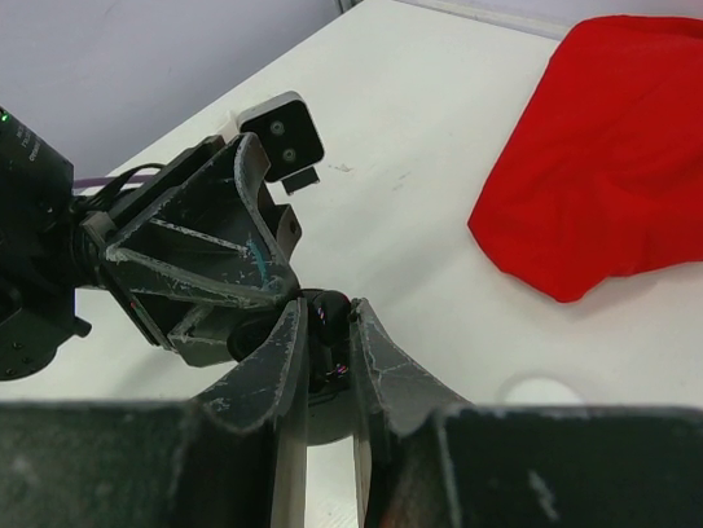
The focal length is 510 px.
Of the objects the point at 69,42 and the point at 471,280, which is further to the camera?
the point at 69,42

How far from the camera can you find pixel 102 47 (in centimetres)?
59.7

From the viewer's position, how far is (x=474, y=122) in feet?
1.605

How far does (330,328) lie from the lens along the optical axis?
14.0 cm

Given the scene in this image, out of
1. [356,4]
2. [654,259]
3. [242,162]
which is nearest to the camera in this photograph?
[242,162]

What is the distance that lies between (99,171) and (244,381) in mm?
682

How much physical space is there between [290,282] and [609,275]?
235 mm

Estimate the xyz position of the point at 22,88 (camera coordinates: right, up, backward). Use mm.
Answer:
(-383, 204, -568)

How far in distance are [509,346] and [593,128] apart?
16.9 centimetres

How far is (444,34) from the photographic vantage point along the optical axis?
60.5 cm

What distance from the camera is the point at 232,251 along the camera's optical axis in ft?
0.640

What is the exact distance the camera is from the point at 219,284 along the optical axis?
0.180 metres

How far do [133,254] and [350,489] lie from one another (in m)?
0.204

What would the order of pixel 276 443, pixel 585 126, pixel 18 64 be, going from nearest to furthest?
pixel 276 443, pixel 585 126, pixel 18 64

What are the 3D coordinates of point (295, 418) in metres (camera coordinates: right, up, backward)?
(-0.009, -0.025, -0.083)

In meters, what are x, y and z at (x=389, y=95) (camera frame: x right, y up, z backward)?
(0.041, 0.188, -0.558)

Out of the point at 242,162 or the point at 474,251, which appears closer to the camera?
the point at 242,162

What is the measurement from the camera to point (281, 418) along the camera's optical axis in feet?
0.219

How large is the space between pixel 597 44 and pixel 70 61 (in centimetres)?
56.8

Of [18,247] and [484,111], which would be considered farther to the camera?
[484,111]

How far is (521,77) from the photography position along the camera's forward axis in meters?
0.512

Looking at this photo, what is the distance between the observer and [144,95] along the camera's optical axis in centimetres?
65.4

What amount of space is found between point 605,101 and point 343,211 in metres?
0.227
